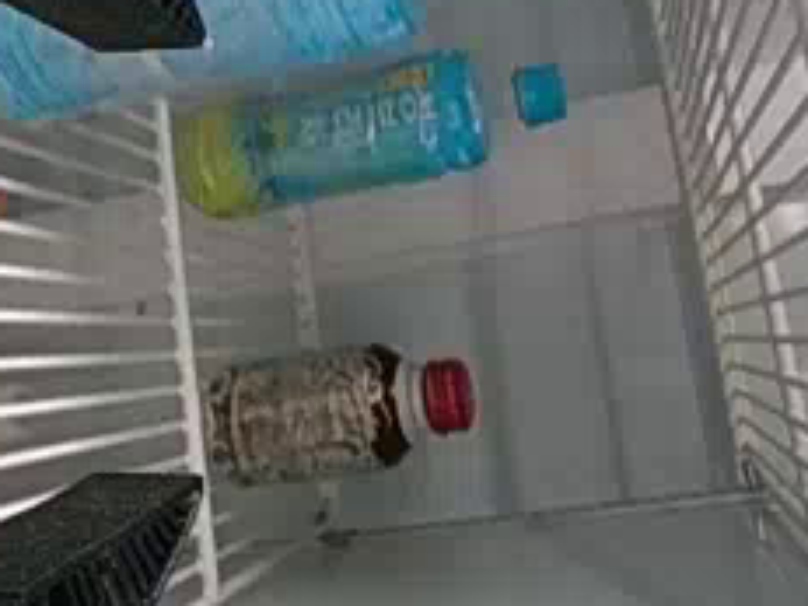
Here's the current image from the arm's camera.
What is the maximum extent of the red-capped bottle near (x=316, y=415)? Round it.
Answer: 5 inches
Is the red-capped bottle near (x=316, y=415) small enough across to fit a 1.3 inches opening?
Answer: No
distance camera the red-capped bottle near (x=316, y=415)
Round it.
Answer: 14 inches
